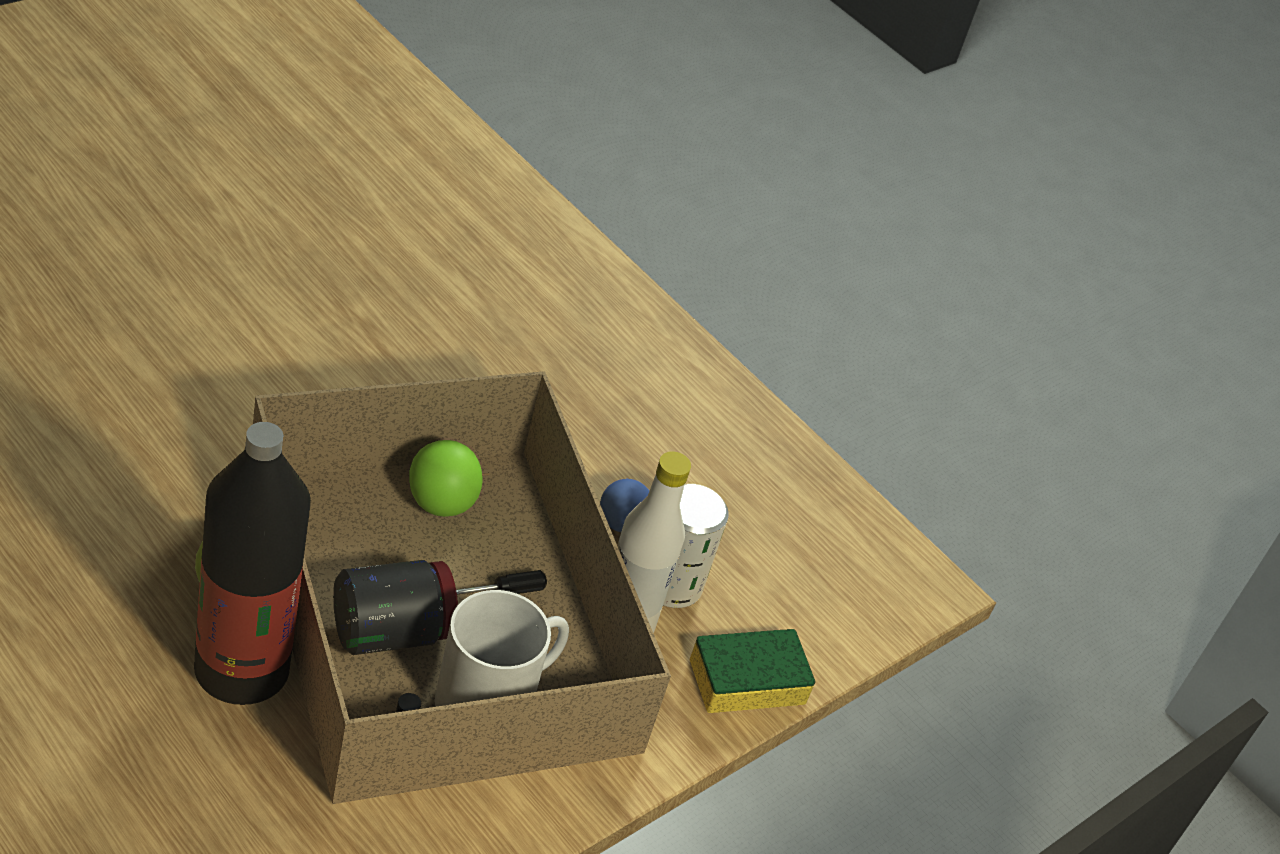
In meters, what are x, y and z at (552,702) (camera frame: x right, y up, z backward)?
(-0.078, -0.245, -1.722)

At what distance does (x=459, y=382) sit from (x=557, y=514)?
0.556 ft

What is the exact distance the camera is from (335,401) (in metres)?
1.93

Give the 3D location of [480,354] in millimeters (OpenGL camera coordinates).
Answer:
(-180, 82, -2182)

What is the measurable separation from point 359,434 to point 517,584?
22.9 centimetres

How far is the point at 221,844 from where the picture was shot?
167.5 cm

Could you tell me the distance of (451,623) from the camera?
174.9 cm

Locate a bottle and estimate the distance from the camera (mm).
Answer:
(251, 572), 1653 mm

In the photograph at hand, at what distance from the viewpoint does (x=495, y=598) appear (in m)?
1.79

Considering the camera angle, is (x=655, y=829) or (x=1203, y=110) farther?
(x=1203, y=110)

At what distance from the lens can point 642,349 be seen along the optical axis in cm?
224.4

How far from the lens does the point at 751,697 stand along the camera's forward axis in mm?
1881

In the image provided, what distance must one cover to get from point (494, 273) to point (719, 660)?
62.3 cm

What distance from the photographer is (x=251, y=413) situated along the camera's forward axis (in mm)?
2045

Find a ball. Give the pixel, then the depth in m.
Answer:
(621, 501), 1.993 m

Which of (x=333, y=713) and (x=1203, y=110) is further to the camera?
(x=1203, y=110)

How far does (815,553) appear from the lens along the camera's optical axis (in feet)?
6.78

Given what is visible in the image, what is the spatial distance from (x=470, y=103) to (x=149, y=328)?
1.84 m

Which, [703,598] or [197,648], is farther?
[703,598]
